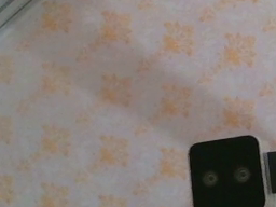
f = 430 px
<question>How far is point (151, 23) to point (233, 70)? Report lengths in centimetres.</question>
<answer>~14.1cm</answer>
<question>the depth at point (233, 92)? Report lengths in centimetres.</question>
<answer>~61.9cm</answer>
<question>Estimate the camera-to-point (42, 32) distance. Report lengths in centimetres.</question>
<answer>~67.2cm</answer>
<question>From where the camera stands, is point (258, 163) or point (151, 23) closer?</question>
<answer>point (258, 163)</answer>
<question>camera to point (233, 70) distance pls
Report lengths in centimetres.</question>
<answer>~61.7cm</answer>
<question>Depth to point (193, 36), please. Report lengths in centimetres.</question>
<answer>~62.6cm</answer>
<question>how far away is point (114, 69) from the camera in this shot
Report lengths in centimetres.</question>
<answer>~65.4cm</answer>
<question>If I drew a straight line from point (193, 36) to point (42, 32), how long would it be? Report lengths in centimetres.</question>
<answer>~23.1cm</answer>
